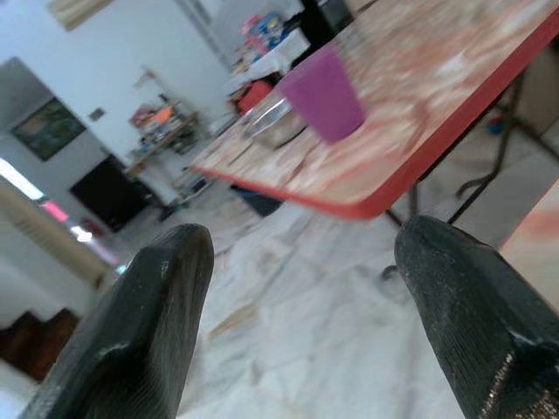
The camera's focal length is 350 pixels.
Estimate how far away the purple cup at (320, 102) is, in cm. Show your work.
Actual size ~ 6.2 cm
Endpoints: (304, 117), (350, 78)
Size in pixels = sqrt((350 - 304)**2 + (117 - 78)**2) = 60 px
Depth = focal length * actual size / size in pixels = 350 * 6.2 / 60 = 36.2 cm
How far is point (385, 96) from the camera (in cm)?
39.4
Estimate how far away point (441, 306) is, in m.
0.078
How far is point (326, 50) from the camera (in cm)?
35.5
